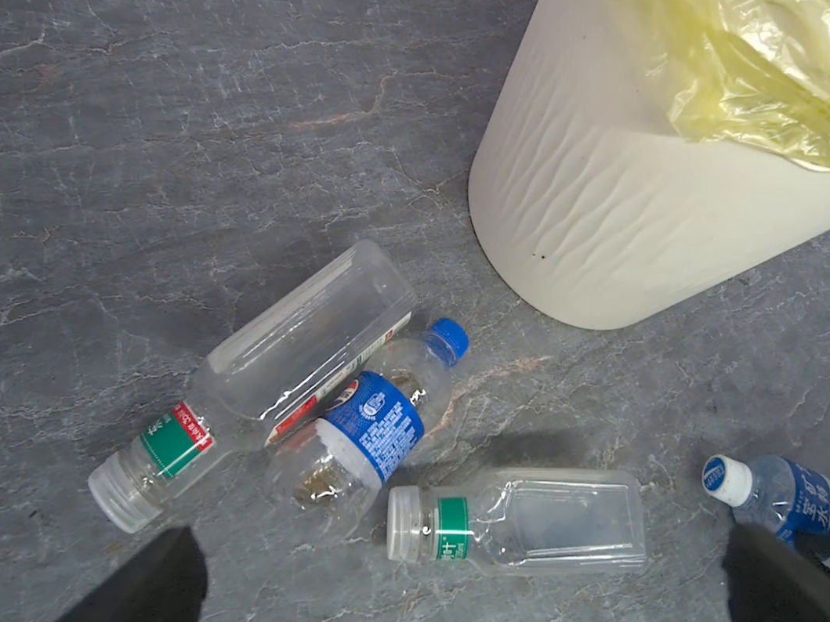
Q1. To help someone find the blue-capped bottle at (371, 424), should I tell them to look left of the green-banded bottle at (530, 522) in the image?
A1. yes

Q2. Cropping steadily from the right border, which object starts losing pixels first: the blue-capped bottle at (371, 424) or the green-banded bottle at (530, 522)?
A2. the green-banded bottle

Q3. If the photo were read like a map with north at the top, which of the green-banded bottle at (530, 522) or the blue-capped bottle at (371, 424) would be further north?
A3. the blue-capped bottle

